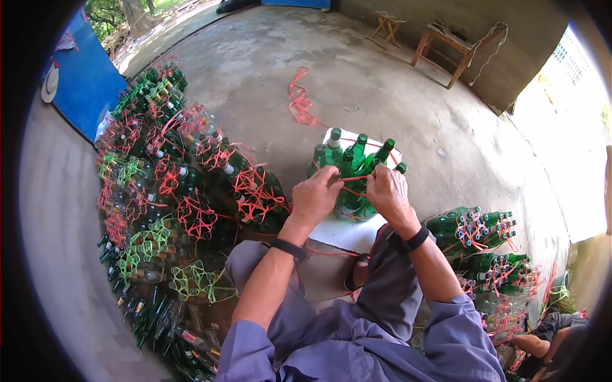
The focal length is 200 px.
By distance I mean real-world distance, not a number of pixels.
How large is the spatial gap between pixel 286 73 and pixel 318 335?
4.836 feet

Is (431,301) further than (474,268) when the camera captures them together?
No

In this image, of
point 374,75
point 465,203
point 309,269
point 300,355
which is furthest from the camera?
point 374,75

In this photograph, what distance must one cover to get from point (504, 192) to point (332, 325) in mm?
1515

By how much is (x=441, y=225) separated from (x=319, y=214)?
0.67m

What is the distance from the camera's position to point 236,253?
37.6cm

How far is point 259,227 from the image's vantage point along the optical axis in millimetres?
718

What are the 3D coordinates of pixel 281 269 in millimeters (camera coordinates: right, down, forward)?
(-71, 146, 342)

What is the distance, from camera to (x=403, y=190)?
357mm

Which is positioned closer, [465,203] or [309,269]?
[309,269]

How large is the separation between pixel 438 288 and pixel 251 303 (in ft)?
1.10

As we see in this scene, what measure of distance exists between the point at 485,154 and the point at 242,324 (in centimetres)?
171.5

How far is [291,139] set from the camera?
3.348ft

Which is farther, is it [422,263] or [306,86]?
[306,86]

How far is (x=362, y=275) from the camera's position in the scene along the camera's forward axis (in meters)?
0.75

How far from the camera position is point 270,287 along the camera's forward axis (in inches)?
12.66

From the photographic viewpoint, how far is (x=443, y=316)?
0.23 m

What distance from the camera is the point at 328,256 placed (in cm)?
82.0

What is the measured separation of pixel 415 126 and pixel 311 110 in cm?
66.4

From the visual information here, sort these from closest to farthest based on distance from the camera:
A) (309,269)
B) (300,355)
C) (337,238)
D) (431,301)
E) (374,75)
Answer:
(300,355) < (431,301) < (337,238) < (309,269) < (374,75)

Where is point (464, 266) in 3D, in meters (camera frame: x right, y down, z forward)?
(0.716, 0.373, 0.721)

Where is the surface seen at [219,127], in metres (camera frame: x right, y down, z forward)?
(-0.544, -0.349, 0.938)

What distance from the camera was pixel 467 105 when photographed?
1.24m
